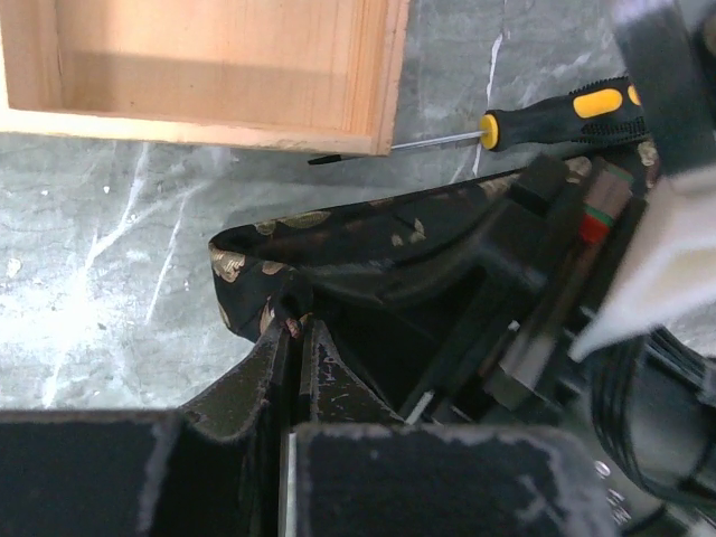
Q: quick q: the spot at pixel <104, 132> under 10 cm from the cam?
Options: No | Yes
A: No
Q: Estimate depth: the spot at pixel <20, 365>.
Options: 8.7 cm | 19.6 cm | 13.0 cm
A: 19.6 cm
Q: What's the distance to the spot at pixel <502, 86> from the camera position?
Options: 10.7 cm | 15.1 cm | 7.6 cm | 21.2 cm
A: 21.2 cm
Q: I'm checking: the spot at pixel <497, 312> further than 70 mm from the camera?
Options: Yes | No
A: Yes
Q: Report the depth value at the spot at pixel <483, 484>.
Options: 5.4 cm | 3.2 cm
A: 3.2 cm
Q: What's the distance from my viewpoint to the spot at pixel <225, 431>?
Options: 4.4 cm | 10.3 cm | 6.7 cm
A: 6.7 cm
